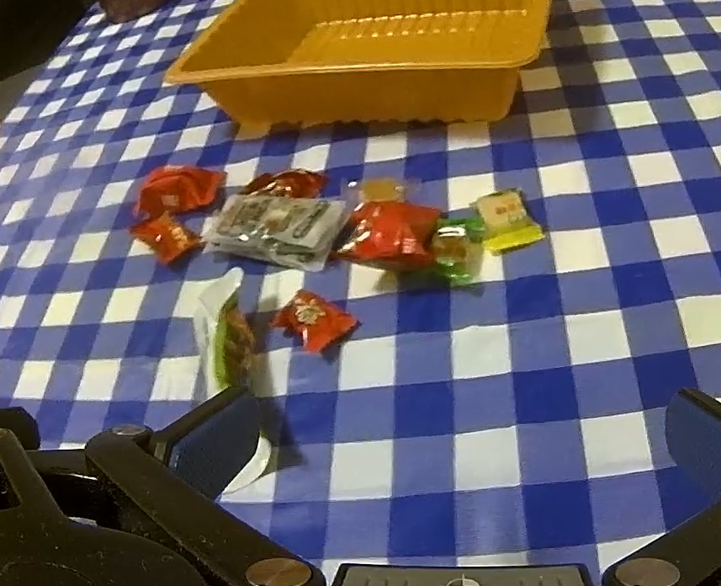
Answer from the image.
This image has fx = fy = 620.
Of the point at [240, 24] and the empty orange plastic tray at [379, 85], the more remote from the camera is the point at [240, 24].
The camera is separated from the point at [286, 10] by 54.6cm.
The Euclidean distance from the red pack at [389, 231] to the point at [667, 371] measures 15.2cm.
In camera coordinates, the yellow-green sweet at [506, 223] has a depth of 32.8cm.
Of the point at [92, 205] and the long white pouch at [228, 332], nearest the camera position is the long white pouch at [228, 332].
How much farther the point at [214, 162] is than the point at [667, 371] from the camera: 20.6cm.
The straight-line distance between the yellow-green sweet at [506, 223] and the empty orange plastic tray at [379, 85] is 13.6cm.
